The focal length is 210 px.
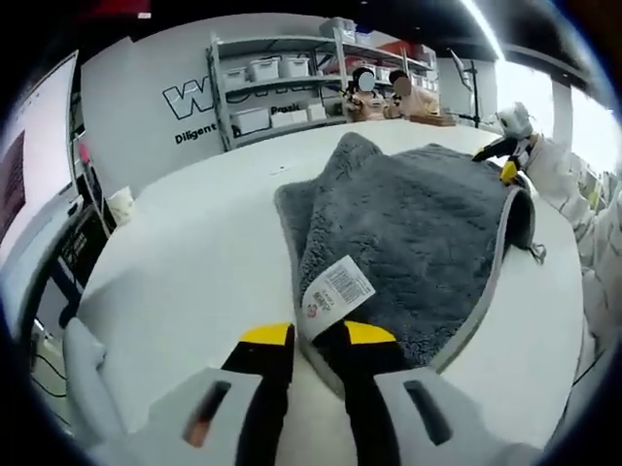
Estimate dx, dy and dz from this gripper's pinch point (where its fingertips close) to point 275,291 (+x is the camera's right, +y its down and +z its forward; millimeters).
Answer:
(-30, -3, 38)

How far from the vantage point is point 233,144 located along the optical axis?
6.018 feet

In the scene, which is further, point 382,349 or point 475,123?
point 475,123

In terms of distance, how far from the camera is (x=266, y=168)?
476 mm

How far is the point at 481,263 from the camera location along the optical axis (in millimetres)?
143

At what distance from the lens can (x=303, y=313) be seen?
12.7 cm

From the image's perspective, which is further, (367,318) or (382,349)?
(367,318)

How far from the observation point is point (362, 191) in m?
0.275

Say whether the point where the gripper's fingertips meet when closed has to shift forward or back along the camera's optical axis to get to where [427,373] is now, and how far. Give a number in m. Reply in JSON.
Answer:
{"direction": "back", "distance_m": 0.067}

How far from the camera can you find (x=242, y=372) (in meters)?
0.062

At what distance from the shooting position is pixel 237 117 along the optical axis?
1.884 metres

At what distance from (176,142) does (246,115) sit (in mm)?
934

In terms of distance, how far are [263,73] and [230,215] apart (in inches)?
82.21

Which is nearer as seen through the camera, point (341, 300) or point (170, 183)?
point (341, 300)

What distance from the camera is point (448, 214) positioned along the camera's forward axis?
0.209 meters

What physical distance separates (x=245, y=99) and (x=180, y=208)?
8.181 feet

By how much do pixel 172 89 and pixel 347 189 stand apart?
2682 millimetres

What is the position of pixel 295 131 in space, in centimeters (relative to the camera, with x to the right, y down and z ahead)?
(-26.1, -140.6, 258.4)

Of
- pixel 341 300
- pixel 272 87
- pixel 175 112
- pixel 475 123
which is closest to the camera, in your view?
pixel 341 300

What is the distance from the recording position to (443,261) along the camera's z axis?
0.516 ft

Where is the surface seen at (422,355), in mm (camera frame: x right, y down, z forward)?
(66, 75, 97)

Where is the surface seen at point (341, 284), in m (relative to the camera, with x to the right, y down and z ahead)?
(0.017, 0.033, 0.127)

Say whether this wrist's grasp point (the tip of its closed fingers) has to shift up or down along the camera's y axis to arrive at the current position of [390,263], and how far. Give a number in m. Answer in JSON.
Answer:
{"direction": "up", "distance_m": 0.025}

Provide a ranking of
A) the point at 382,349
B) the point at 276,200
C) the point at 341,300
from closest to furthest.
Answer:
the point at 382,349
the point at 341,300
the point at 276,200

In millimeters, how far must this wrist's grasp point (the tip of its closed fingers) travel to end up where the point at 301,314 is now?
8

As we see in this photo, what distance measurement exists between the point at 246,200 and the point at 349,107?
1.751 metres

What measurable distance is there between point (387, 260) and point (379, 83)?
3331mm
